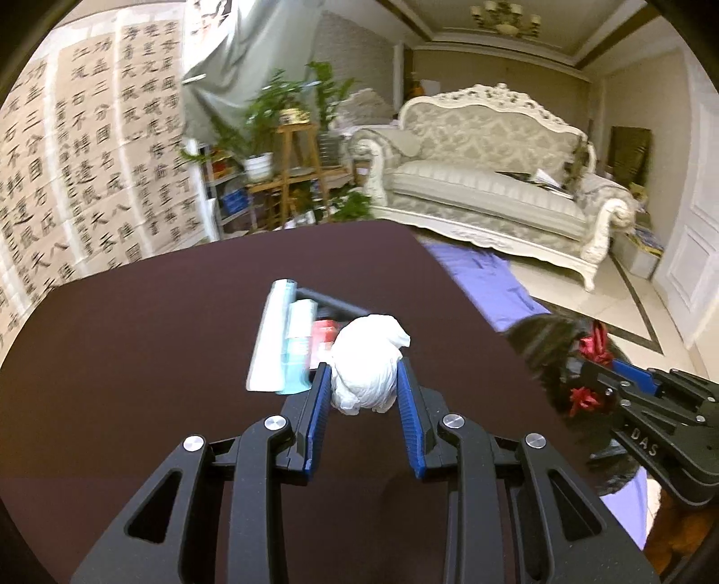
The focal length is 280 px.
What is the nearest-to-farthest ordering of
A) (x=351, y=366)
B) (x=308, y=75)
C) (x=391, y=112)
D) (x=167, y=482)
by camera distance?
(x=167, y=482), (x=351, y=366), (x=308, y=75), (x=391, y=112)

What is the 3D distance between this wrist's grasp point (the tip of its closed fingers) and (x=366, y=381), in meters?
0.020

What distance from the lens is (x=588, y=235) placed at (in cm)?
117.7

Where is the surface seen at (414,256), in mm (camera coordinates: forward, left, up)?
(340, -64, 58)

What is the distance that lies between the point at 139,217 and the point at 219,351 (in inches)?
39.34

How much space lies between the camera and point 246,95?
101.3 cm

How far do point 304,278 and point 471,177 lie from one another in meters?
1.479

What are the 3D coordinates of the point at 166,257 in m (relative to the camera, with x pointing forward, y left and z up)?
(0.358, 0.319, 0.073)

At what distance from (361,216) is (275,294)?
1.407m

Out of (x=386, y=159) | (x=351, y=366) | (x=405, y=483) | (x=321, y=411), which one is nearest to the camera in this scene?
(x=321, y=411)

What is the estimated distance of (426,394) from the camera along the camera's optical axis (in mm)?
94

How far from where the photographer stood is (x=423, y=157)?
6.296ft

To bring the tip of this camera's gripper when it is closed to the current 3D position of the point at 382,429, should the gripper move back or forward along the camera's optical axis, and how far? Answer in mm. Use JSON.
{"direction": "forward", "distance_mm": 34}

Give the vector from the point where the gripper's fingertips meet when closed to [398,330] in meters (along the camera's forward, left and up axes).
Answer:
(0.002, -0.017, 0.021)

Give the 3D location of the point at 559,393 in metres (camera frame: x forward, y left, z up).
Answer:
(0.345, -0.315, -0.146)

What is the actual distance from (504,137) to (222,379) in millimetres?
2230

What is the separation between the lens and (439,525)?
11.2 cm

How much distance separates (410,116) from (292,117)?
1244mm

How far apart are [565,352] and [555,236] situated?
1326 millimetres

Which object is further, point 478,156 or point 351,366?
point 478,156

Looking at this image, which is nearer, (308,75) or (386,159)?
(308,75)

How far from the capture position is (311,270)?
1.030ft

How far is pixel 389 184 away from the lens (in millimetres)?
1618

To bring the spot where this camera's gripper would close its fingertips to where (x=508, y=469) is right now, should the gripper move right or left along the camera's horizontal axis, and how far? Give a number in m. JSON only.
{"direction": "right", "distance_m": 0.041}

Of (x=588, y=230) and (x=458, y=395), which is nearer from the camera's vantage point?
(x=458, y=395)

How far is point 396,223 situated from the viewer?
42.3 centimetres

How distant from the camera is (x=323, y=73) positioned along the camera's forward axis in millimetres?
1018
